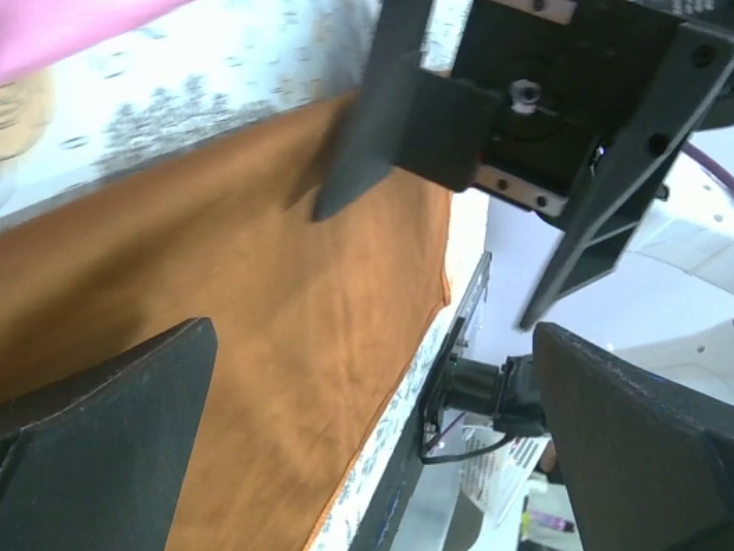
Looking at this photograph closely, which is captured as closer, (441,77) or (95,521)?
(95,521)

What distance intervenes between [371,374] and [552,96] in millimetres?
215

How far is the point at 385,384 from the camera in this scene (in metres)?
0.41

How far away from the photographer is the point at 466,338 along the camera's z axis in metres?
0.79

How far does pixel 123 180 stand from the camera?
0.14 metres

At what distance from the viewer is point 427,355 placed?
1.823 feet

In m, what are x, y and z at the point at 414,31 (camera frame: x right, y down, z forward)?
(0.020, -0.100, 0.221)

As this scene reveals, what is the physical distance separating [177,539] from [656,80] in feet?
0.77

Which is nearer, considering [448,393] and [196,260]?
[196,260]

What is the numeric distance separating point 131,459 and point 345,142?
0.15 metres

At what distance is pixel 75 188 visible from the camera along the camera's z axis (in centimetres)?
12.6

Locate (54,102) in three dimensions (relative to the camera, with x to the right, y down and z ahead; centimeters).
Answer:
(-6.8, -3.7, 11.7)

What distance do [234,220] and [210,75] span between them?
0.05 metres

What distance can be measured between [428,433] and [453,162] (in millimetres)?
418

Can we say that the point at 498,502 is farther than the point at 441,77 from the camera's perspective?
Yes

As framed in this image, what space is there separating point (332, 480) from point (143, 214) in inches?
9.33

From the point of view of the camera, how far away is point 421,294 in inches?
18.76

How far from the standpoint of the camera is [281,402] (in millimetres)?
247

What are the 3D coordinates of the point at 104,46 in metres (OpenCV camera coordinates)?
(-0.061, -0.054, 0.127)

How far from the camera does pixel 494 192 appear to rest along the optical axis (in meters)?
0.26

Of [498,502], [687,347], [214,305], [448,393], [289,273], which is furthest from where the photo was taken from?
[498,502]

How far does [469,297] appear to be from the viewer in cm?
75.9

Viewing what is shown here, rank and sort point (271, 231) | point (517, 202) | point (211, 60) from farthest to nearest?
point (517, 202) > point (271, 231) > point (211, 60)
